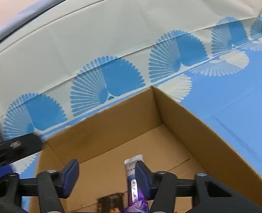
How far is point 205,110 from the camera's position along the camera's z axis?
0.44 m

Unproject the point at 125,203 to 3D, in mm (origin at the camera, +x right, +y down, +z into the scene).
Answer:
(-6, 157, 261)

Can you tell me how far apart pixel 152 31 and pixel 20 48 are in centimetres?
47.5

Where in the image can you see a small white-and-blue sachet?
(131, 172)

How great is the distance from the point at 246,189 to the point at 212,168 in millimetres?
85

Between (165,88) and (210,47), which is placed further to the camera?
(210,47)

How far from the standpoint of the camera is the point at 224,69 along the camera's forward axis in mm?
563

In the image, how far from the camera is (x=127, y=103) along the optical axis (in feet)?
1.23

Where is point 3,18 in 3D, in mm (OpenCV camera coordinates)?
(-530, -400, 564)

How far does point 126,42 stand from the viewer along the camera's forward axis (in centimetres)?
59.7

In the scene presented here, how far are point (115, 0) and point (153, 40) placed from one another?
0.20m

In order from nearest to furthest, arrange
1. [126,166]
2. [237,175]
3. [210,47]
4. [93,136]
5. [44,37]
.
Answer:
[237,175]
[126,166]
[93,136]
[44,37]
[210,47]

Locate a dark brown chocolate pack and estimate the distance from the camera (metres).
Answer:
(111,202), 0.263 metres

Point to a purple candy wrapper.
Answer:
(138, 205)

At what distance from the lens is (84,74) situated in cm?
58.8

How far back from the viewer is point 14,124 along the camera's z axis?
0.56 meters

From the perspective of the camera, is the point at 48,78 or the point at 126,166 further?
the point at 48,78

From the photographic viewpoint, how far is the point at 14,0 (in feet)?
1.81

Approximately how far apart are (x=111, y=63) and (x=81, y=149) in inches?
12.90

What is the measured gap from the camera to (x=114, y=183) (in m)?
0.32
